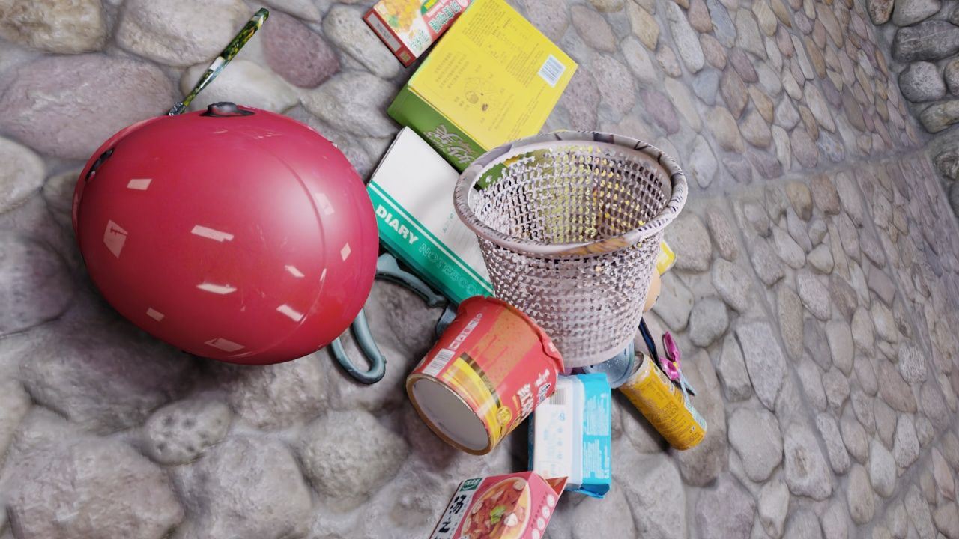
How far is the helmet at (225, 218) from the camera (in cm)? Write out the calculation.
Edge pixels: (74, 232), (377, 232)
True size parallel to the image plane ≈ 23.2 cm
Apparent size = 377 − 74 = 303 px
Focal length ≈ 690 px
Distance = focal length × true size / apparent size = 690 × 23.2 / 303 = 52.8 cm
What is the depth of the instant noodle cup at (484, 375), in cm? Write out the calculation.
Edge pixels: (528, 315), (441, 438)
True size parallel to the image plane ≈ 15.3 cm
Apparent size = √((528 − 441)² + (438 − 315)²) = 151 px
Distance = focal length × true size / apparent size = 690 × 15.3 / 151 = 69.9 cm
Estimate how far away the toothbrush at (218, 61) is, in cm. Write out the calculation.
Edge pixels: (267, 9), (173, 115)
True size parallel to the image plane ≈ 13.9 cm
Apparent size = √((267 − 173)² + (115 − 9)²) = 142 px
Distance = focal length × true size / apparent size = 690 × 13.9 / 142 = 67.5 cm
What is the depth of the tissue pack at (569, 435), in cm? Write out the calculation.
Edge pixels: (571, 375), (571, 491)
True size parallel to the image plane ≈ 13.1 cm
Apparent size = 491 − 375 = 116 px
Distance = focal length × true size / apparent size = 690 × 13.1 / 116 = 77.9 cm
